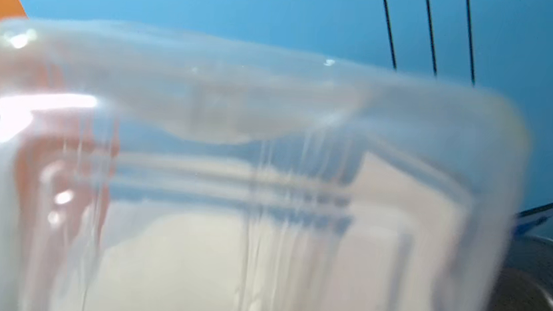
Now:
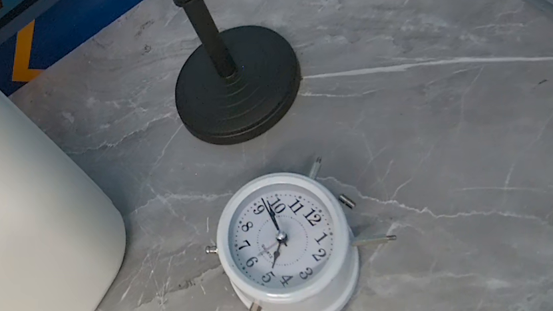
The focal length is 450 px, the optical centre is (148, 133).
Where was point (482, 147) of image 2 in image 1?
out of view
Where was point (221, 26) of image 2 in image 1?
out of view
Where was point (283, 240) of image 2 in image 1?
out of view
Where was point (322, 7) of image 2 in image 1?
out of view
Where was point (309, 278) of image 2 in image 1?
out of view
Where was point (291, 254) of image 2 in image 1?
out of view
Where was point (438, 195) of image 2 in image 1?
out of view
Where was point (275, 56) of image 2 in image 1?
out of view
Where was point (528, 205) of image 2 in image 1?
out of view
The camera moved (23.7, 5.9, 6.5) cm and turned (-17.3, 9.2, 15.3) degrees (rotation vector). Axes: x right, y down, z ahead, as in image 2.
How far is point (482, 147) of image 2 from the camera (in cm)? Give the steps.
In image 1: out of view, so can't triangulate
Depth ~ 29.2 cm
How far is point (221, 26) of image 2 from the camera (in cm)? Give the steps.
In image 1: out of view, so can't triangulate
Depth ~ 46.0 cm
